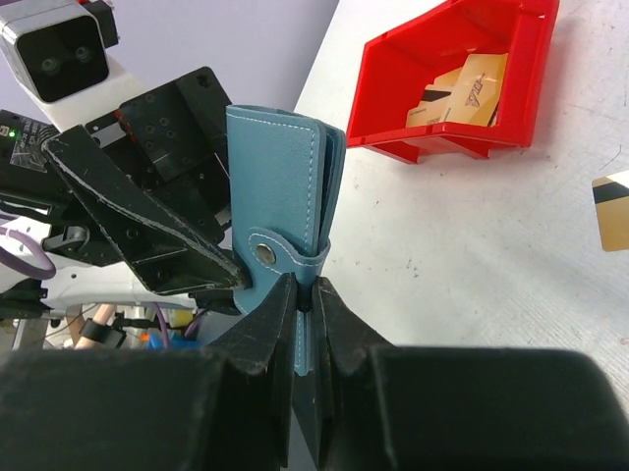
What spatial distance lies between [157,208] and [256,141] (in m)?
0.07

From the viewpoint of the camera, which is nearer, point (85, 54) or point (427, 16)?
point (85, 54)

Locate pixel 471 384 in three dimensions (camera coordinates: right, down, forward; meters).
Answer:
(0.013, 0.012, 0.032)

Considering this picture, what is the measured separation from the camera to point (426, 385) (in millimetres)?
31

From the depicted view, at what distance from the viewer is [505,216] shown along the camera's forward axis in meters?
0.33

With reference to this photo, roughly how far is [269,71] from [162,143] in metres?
0.57

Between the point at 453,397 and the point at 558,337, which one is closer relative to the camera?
the point at 453,397

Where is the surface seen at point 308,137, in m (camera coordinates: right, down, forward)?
(-0.001, -0.032, 0.128)

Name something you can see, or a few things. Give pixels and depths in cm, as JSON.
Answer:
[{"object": "red plastic bin", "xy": [461, 128], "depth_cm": 30.3}]

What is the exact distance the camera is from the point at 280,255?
0.15 meters

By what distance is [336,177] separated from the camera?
0.14m

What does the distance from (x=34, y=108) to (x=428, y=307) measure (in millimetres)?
662

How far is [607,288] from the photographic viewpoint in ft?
0.85

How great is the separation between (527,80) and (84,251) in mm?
386

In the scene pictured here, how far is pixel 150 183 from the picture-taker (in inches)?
8.61

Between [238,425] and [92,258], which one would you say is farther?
[92,258]

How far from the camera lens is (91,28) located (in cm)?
19.9

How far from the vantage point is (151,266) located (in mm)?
213
